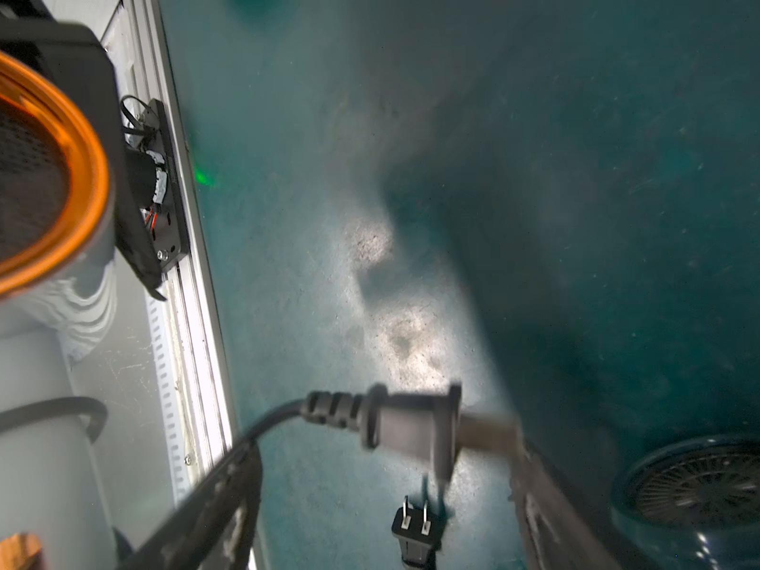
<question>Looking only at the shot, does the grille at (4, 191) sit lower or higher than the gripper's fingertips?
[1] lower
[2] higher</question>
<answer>[2]</answer>
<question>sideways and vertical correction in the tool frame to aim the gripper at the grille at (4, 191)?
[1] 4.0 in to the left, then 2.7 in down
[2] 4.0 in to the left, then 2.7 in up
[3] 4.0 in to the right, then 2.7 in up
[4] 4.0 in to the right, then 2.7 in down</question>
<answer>[2]</answer>
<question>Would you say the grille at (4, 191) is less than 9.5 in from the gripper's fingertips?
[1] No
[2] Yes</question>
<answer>[2]</answer>
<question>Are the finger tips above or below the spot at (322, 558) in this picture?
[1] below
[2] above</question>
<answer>[2]</answer>
